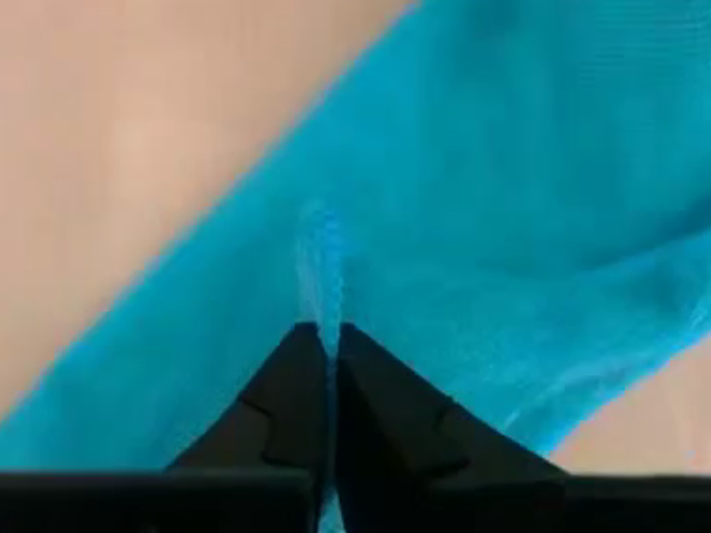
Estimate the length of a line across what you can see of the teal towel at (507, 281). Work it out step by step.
Real size ≈ 13.0 cm
Endpoints: (324, 98), (618, 392)
Apparent size = √((618 − 324)² + (392 − 98)²) = 416 px
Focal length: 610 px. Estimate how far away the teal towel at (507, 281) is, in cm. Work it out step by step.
Distance = focal length × real size / apparent size = 610 × 13.0 / 416 = 19.1 cm
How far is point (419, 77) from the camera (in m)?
0.200
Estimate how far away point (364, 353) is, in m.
0.091
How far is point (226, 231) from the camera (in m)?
0.193
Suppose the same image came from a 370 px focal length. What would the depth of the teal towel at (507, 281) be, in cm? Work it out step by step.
Distance = focal length × real size / apparent size = 370 × 13.0 / 416 = 11.6 cm
